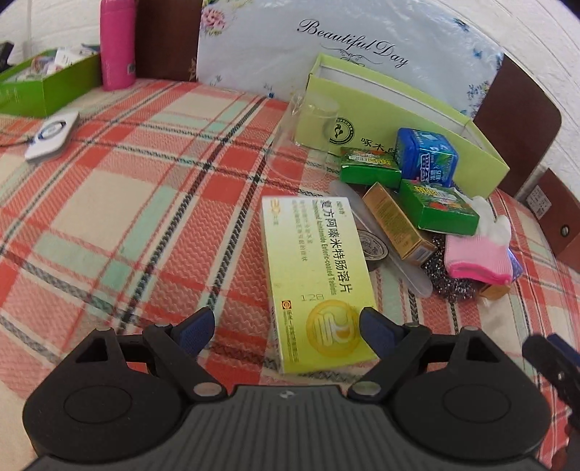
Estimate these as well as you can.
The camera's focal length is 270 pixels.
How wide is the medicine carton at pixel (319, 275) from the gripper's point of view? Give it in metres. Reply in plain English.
The medicine carton at pixel (319, 275) is approximately 0.063 m in width.

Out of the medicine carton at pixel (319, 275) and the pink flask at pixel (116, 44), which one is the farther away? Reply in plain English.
For the medicine carton at pixel (319, 275) versus the pink flask at pixel (116, 44), the deeper object is the pink flask.

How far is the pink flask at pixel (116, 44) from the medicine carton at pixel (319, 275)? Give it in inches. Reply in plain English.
Going straight from the pink flask at pixel (116, 44) to the medicine carton at pixel (319, 275) covers 18.4 in.

